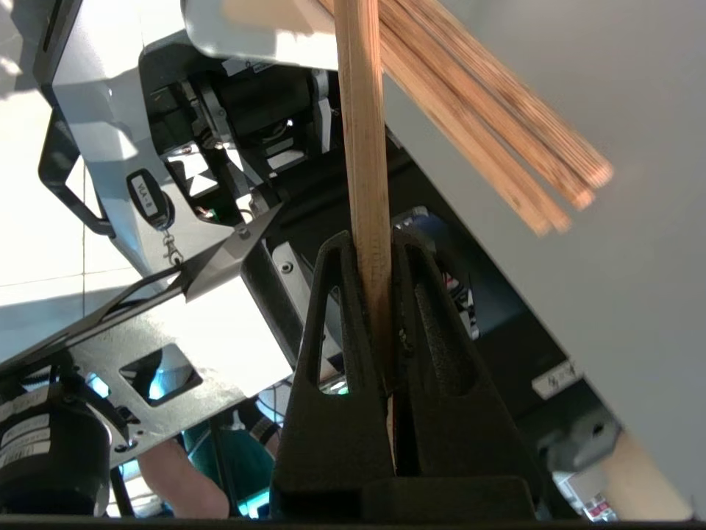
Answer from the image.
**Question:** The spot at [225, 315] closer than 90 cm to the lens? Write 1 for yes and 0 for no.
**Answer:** 1

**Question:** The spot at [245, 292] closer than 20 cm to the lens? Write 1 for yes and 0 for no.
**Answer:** 0

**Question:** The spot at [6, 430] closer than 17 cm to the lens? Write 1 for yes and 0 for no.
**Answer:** 0

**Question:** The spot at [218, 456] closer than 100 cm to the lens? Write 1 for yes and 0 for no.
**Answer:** 0

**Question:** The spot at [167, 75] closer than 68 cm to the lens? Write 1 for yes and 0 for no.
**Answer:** 1

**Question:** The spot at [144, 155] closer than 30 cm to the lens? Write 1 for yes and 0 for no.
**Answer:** 0

